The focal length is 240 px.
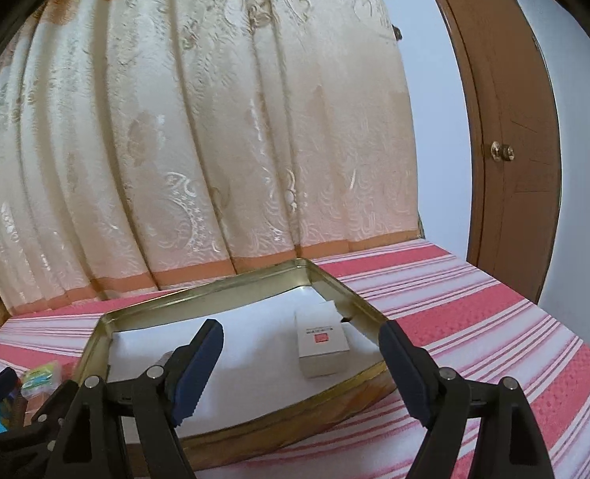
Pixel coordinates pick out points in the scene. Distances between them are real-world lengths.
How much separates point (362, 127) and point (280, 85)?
148mm

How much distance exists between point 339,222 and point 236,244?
17.9cm

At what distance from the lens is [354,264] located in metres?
0.397

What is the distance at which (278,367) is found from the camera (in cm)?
19.9

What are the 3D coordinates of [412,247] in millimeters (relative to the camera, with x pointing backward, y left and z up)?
(-428, -226, -13)

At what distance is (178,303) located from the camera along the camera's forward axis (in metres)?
0.275

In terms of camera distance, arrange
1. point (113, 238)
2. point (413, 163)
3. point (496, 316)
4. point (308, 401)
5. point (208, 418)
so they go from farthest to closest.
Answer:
point (413, 163), point (113, 238), point (496, 316), point (208, 418), point (308, 401)

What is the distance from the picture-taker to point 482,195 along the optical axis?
534mm

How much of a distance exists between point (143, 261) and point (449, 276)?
513 millimetres

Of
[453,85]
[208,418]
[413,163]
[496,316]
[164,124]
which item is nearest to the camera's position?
[208,418]

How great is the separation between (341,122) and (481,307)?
335 mm

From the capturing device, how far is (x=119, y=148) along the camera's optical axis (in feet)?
1.017

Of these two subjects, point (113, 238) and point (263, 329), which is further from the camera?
point (113, 238)

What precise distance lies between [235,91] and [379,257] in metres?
0.362

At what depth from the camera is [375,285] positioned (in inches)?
12.86

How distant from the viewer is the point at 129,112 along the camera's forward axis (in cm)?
28.5

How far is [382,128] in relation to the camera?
36.2cm

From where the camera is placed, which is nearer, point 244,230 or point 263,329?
point 263,329

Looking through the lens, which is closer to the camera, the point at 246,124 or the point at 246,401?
the point at 246,401

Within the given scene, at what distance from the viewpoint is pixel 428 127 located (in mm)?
463

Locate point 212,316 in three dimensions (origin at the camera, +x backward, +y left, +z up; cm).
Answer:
(-28.9, 10.8, -9.8)

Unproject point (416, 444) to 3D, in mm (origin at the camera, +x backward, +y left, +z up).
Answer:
(-108, -86, -143)

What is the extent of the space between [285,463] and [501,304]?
0.309 m
